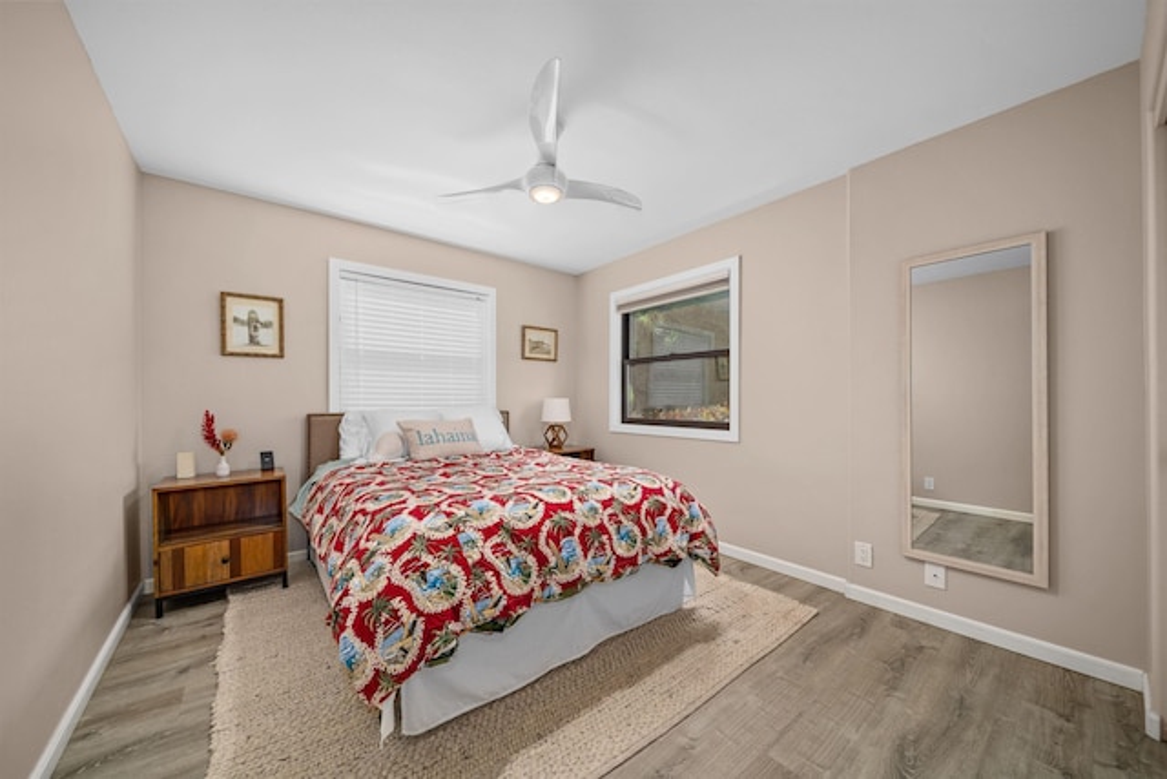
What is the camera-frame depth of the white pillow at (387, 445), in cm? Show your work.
Opposite edges: (367, 454), (406, 454)
Physical size across the view ~ 26.7 cm
Size in pixels = 406 - 367 = 39 px
Focal length ~ 460 px
Depth = focal length * physical size / size in pixels = 460 * 26.7 / 39 = 314.9 cm
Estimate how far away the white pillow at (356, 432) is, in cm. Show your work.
Opposite edges: (354, 410), (354, 459)
Physical size across the view ~ 35.1 cm
Size in pixels = 459 - 410 = 49 px
Depth = focal length * physical size / size in pixels = 460 * 35.1 / 49 = 329.5 cm
